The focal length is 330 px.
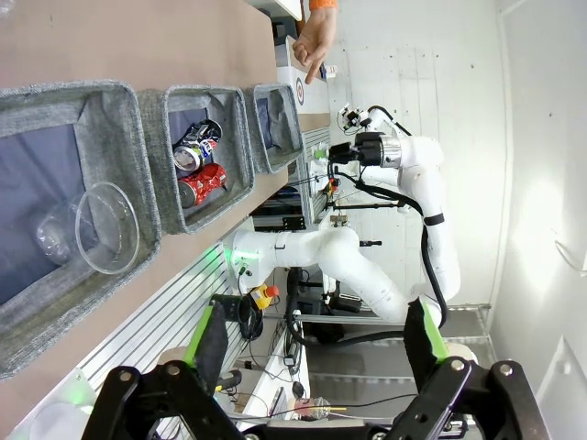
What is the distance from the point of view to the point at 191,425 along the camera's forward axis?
0.245 ft

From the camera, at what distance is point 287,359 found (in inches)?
48.18

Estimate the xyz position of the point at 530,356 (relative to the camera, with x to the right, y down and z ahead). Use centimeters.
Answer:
(228.8, 126.8, 247.8)

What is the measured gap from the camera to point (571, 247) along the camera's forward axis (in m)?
1.963

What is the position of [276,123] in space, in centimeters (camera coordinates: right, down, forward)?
(-5.7, -31.5, 98.7)

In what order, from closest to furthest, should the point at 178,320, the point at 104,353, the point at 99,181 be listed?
the point at 99,181 < the point at 104,353 < the point at 178,320

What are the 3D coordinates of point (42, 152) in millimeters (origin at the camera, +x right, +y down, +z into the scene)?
(-286, -83, 293)

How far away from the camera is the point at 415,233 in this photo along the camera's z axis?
389.0 cm

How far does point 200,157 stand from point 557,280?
2.941 metres

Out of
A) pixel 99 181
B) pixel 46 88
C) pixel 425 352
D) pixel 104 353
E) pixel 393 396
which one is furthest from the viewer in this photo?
pixel 393 396

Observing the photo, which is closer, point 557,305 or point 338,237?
point 338,237

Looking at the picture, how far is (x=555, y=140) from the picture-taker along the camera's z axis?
7.103 feet

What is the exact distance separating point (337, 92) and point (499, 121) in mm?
1944

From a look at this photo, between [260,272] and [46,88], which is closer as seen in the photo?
[46,88]

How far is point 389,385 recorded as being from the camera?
2969 millimetres

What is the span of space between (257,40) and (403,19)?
3.204 metres

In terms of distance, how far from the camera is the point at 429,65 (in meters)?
3.262

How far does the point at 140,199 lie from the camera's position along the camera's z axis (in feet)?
1.260

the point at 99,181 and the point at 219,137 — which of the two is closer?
the point at 99,181

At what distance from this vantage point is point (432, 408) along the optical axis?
0.248 ft

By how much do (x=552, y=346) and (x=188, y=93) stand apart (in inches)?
122.59

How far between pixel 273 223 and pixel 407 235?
7.423 feet

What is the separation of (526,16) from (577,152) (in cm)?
155.3
